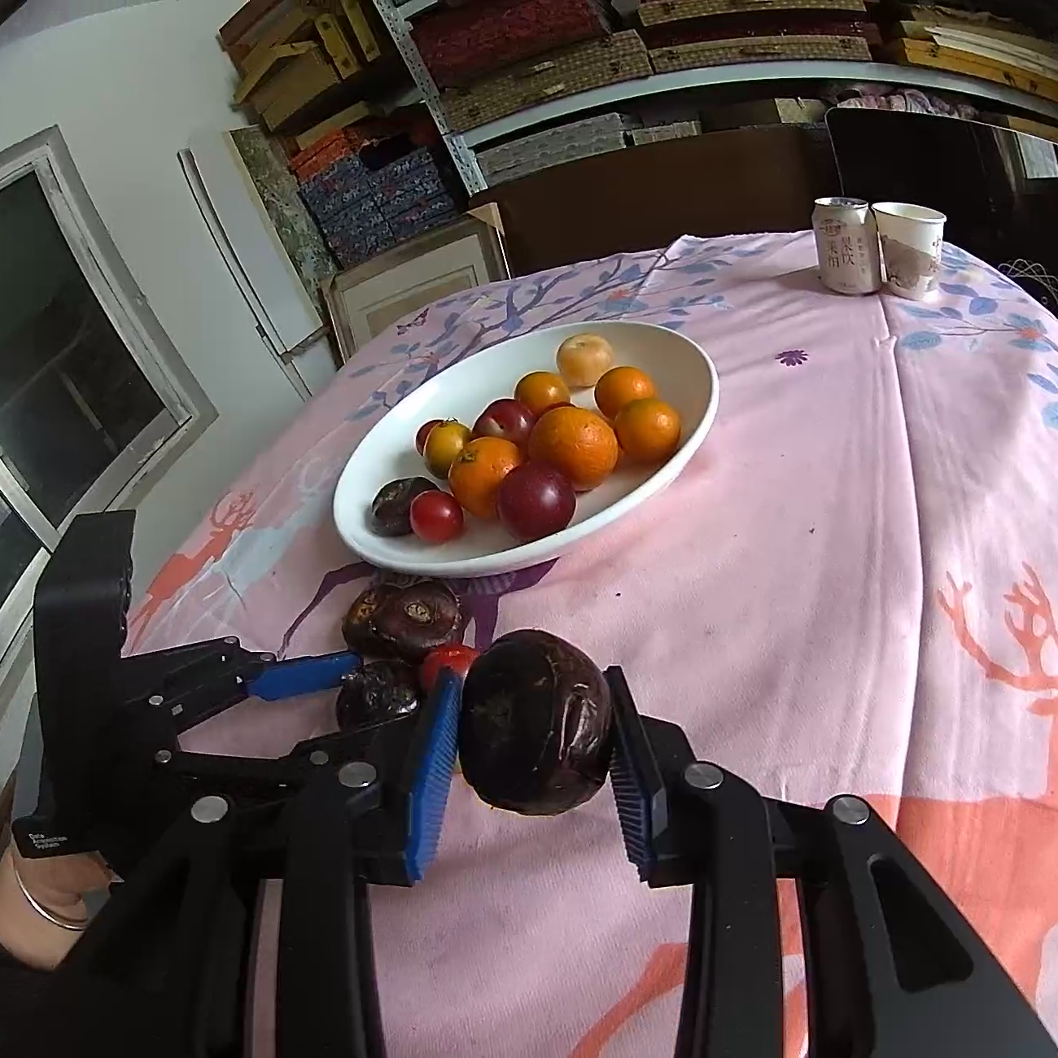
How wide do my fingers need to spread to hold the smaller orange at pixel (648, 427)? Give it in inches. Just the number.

1.3

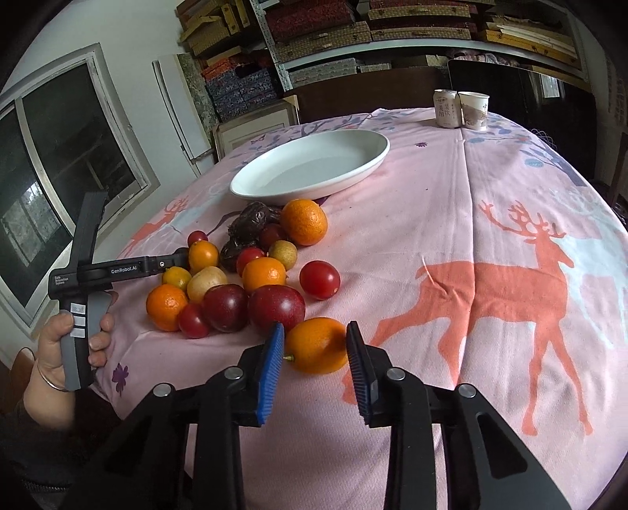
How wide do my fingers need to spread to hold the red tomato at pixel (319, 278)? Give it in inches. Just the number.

1.2

